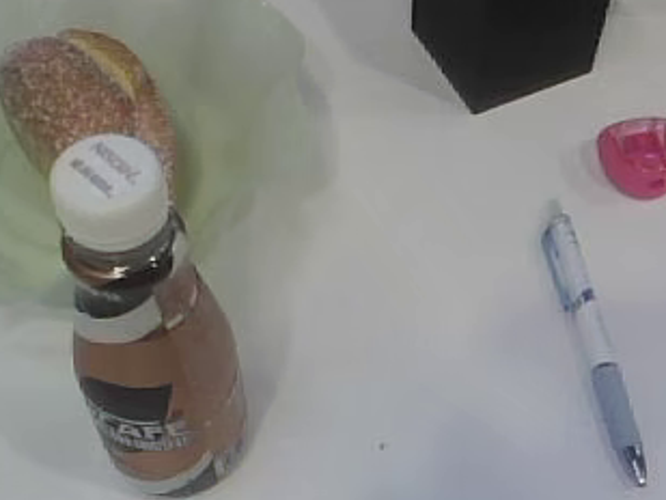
The true width of the bottle at 156,352 is 46 mm.
The distance between the lens and the bottle at 156,352 is 344 mm.
Measured from the camera, the pink sharpener is 504 mm away.
